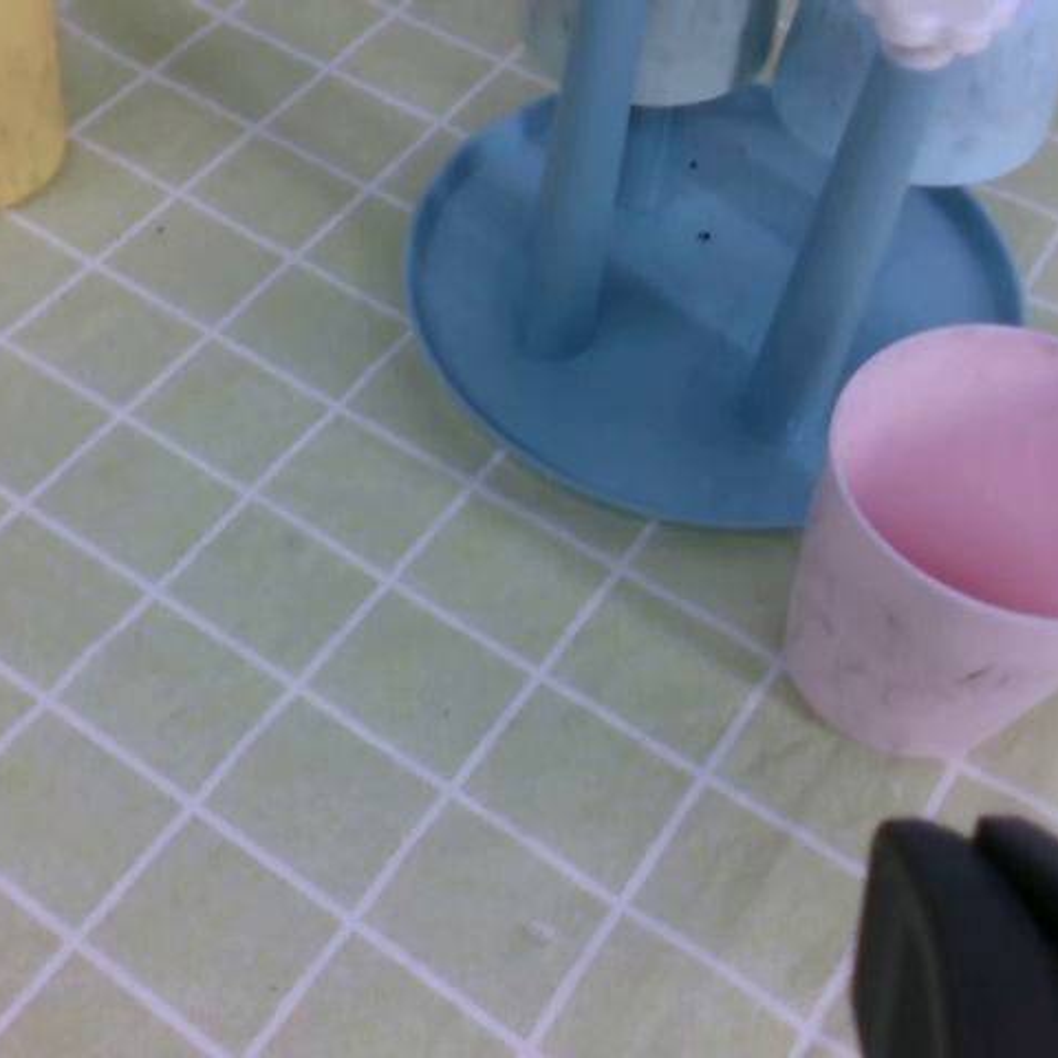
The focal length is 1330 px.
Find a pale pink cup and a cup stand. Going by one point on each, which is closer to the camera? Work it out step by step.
Pale pink cup: pixel (970, 571), depth ≈ 34.4 cm
Cup stand: pixel (651, 292), depth ≈ 41.8 cm
Compare the depths: 34.4 < 41.8
Closer: pale pink cup
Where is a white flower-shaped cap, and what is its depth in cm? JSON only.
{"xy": [926, 34], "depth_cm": 27.1}
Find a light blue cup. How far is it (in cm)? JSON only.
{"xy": [995, 109], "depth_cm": 34.4}
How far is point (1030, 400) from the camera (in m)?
0.306
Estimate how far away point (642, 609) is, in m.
0.356
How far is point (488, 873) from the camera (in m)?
0.316
